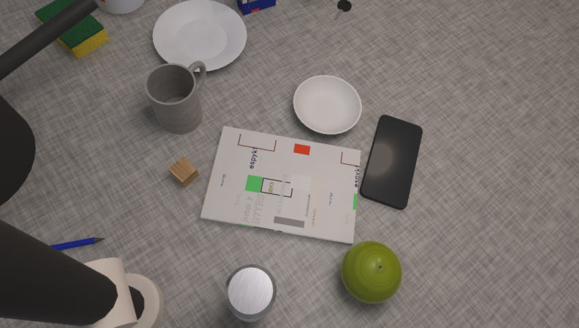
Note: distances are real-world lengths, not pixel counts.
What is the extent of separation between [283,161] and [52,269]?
38.1cm

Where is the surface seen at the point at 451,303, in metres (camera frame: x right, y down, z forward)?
(0.225, 0.193, 0.529)

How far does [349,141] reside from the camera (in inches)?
24.31

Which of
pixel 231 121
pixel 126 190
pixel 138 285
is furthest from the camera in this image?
pixel 231 121

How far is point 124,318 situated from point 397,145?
0.450m

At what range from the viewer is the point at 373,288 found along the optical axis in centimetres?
46.3

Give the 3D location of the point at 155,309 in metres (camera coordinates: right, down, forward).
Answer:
(-0.162, 0.175, 0.460)

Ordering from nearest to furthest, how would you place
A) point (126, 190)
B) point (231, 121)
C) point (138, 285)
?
point (138, 285) < point (126, 190) < point (231, 121)

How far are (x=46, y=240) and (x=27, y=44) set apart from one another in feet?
0.840

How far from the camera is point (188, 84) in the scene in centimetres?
57.9

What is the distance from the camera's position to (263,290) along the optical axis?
1.265ft

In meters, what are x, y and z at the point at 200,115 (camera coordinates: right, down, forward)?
(-0.138, -0.076, 0.591)

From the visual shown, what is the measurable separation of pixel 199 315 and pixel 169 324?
0.123 feet

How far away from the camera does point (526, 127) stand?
66.1 centimetres

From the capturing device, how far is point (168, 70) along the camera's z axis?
552 mm

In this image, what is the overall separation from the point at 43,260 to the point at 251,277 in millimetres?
207

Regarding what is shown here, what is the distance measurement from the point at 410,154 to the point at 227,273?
0.334m

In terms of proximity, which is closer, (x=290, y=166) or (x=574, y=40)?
(x=290, y=166)

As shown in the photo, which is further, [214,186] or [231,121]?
[231,121]

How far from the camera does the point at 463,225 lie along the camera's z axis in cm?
57.7

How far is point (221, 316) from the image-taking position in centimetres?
49.6

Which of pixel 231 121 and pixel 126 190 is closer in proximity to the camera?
pixel 126 190

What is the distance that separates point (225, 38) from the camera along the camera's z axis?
67.2 centimetres
